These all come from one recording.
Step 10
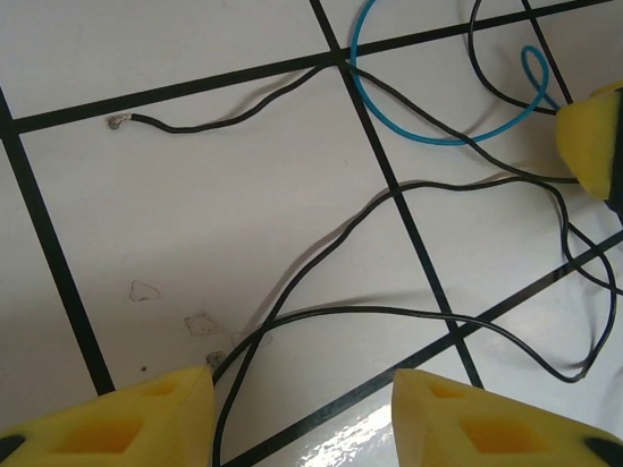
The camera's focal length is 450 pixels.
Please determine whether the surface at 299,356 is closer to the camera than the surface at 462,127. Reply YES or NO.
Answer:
YES.
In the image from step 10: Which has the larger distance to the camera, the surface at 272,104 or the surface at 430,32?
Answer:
The surface at 430,32.
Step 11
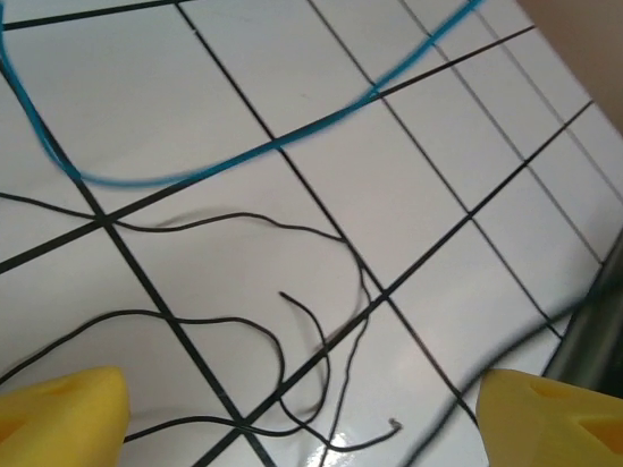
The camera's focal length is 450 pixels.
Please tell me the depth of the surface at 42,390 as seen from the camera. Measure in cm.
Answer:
About 7.8 cm.
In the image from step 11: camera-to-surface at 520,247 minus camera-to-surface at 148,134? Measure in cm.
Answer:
About 10.7 cm.
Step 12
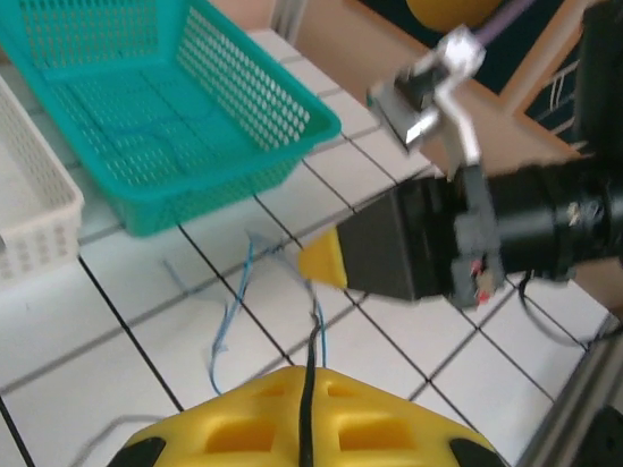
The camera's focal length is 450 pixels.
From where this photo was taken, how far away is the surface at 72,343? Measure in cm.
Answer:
About 35.4 cm.
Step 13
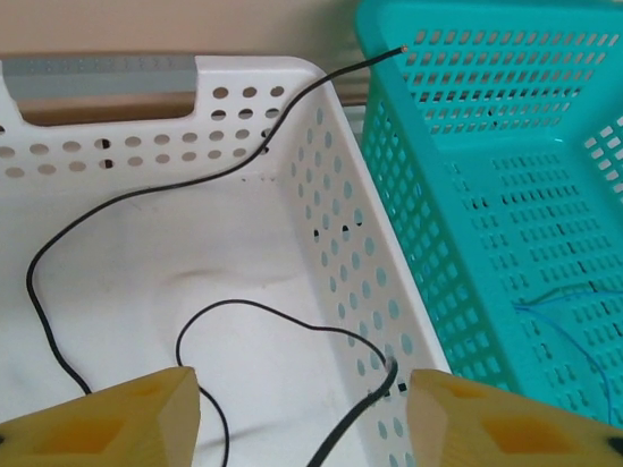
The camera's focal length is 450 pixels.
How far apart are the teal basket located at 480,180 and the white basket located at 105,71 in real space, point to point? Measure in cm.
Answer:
About 26.0 cm.
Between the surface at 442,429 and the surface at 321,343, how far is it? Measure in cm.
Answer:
About 17.1 cm.
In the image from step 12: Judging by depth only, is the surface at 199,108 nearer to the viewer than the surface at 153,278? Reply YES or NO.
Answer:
NO.
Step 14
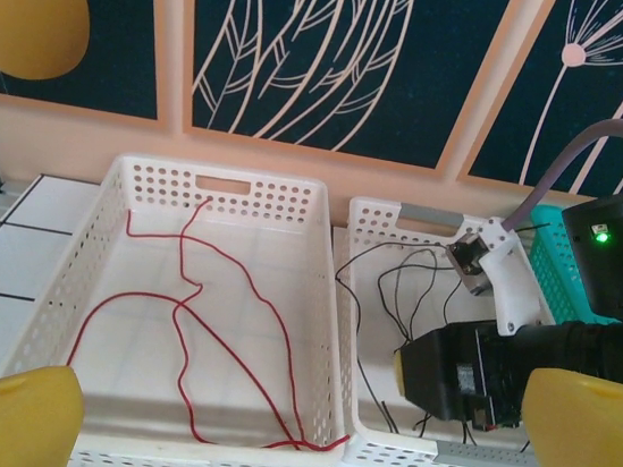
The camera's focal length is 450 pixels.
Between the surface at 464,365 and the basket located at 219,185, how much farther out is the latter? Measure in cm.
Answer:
About 26.6 cm.
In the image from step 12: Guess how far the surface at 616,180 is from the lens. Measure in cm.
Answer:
About 21.4 cm.
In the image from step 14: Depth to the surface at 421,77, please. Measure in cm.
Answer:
About 49.2 cm.
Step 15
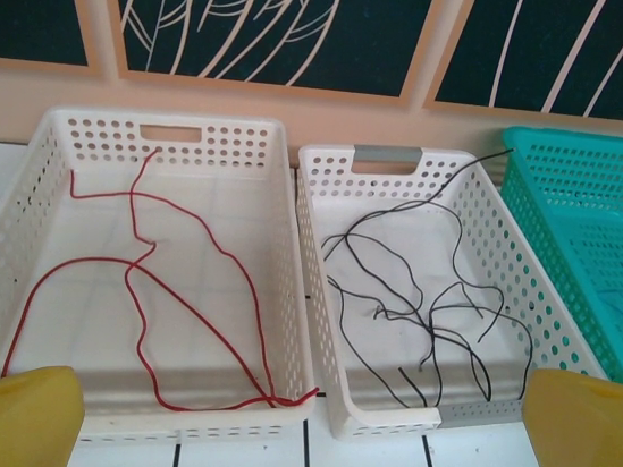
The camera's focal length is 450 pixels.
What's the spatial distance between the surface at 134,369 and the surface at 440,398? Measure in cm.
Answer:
About 26.6 cm.
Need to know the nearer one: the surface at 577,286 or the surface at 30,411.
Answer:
The surface at 30,411.
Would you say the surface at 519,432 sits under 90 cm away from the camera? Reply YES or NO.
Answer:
YES.
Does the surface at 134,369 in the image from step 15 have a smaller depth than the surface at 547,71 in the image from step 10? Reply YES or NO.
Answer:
NO.
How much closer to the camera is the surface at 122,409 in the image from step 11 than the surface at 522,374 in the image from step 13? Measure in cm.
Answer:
6.1 cm.
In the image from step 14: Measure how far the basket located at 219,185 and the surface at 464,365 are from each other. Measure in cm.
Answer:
About 36.8 cm.
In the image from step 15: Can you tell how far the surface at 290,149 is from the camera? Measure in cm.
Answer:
About 56.9 cm.
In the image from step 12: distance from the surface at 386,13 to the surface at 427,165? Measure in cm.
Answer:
About 25.8 cm.
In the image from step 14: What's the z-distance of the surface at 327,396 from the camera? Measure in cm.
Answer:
About 37.1 cm.
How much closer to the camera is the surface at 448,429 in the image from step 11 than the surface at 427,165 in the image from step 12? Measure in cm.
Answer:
44.6 cm.
